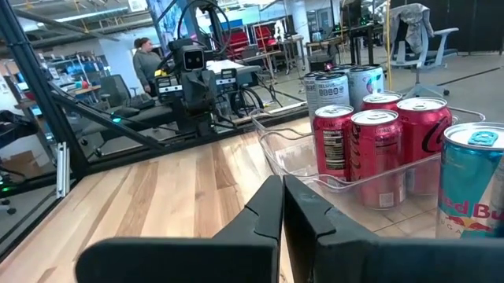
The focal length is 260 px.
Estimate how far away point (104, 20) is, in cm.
445.1
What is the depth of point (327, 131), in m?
0.360
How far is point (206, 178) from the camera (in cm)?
54.7
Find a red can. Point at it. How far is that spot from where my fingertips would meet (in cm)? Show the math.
Where the fingertips would meet: pixel (280, 185), depth ≈ 10.9 cm
Red can: pixel (333, 115), depth ≈ 35.8 cm
Ahead = object depth - fingertip depth = 35.8 - 10.9 = 24.9 cm
Right of the fingertips ≈ 9.8 cm
Down from the fingertips ≈ -5.7 cm
Distance = √(ahead² + right² + down²) = √(24.9² + 9.8² + (-5.7)²) = 27.4 cm
